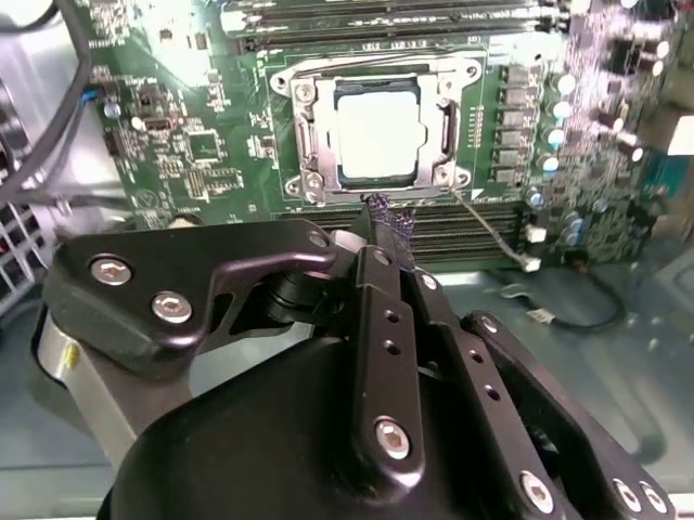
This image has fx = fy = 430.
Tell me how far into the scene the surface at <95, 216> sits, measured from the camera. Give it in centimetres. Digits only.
26.8

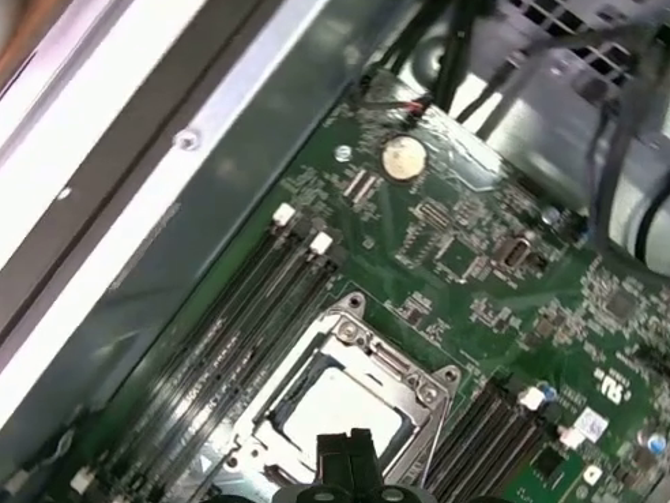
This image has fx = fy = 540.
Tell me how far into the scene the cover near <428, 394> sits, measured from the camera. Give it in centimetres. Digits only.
24.8

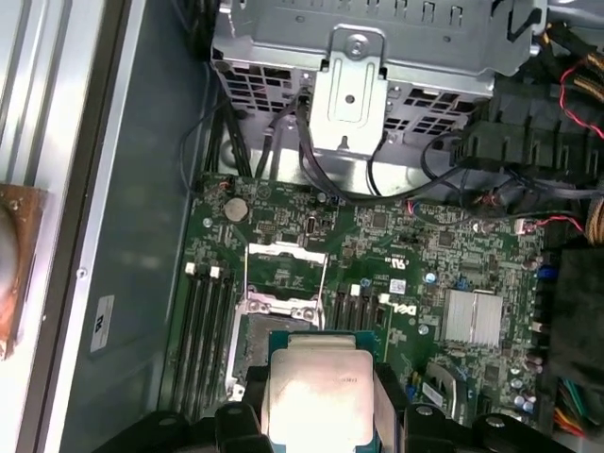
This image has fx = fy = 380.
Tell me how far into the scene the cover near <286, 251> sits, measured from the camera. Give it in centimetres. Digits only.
32.0

